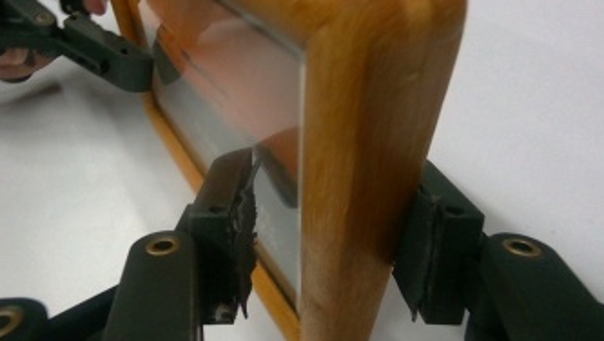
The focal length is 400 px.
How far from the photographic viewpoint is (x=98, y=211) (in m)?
0.191

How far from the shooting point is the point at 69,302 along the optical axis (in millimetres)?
162

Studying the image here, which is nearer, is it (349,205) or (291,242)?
(349,205)

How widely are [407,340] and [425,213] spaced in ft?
0.240

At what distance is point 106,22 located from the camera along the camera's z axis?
12.06 inches

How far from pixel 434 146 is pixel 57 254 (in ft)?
0.596

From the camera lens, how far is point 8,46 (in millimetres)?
163

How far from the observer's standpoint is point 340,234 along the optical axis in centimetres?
7.1

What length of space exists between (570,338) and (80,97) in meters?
0.287

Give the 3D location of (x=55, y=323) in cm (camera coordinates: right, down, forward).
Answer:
(-3.8, 2.4, 5.9)

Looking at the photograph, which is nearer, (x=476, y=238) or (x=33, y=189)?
(x=476, y=238)

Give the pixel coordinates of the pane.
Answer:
(231, 91)

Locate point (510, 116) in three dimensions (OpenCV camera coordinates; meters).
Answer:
(0.095, -0.025, 0.185)

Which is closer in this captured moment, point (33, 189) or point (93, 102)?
point (33, 189)

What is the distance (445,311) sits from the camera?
0.079 meters

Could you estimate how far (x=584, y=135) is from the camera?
0.172 m

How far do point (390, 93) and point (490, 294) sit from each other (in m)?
0.038

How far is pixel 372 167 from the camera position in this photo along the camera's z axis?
65 mm
